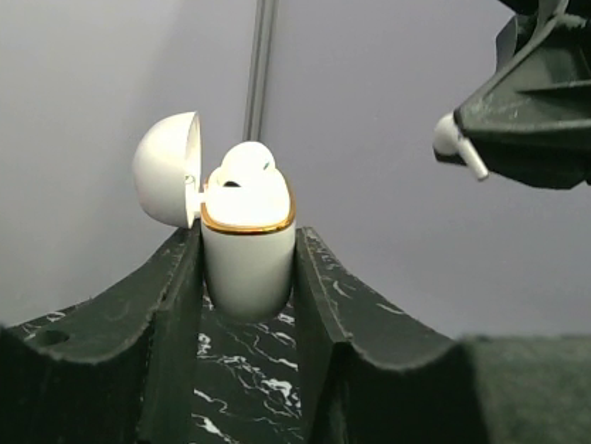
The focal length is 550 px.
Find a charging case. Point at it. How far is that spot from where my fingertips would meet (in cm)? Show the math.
Where the fingertips would meet: at (245, 240), depth ≈ 14.9 cm
Charging case: at (245, 220), depth ≈ 12.2 cm
Ahead = object depth - fingertip depth = 12.2 - 14.9 = -2.7 cm
Right of the fingertips ≈ 0.0 cm
Down from the fingertips ≈ -0.8 cm
Straight-line distance = √(ahead² + right² + down²) = √((-2.7)² + 0.0² + (-0.8)²) = 2.8 cm
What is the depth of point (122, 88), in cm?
85.7
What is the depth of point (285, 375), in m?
0.760
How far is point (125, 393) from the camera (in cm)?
5.3
